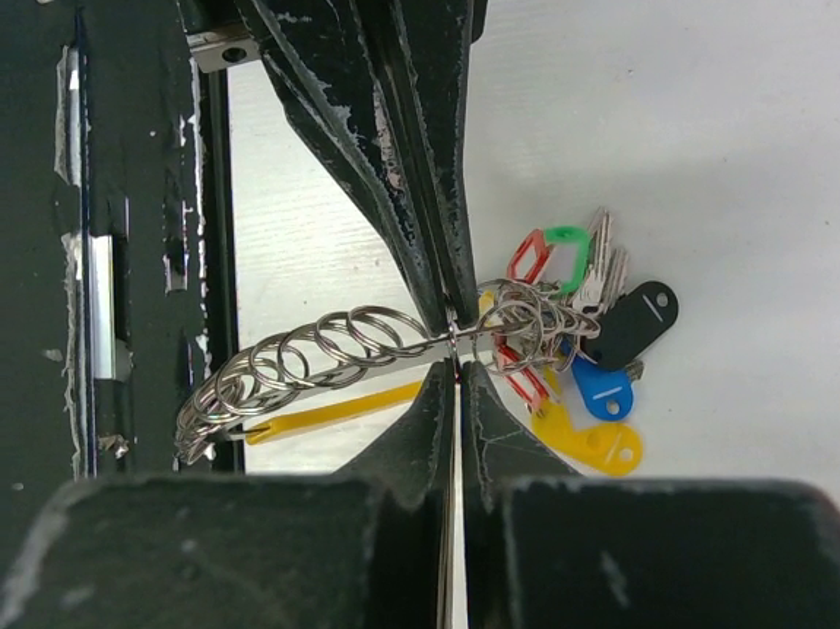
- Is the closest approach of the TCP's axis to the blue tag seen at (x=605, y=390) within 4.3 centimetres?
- no
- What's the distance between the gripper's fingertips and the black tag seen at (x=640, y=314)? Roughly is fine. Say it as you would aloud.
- twelve centimetres
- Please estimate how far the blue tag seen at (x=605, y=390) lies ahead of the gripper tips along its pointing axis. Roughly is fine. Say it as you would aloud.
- four centimetres
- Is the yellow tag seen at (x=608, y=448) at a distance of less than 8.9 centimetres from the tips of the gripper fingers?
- no
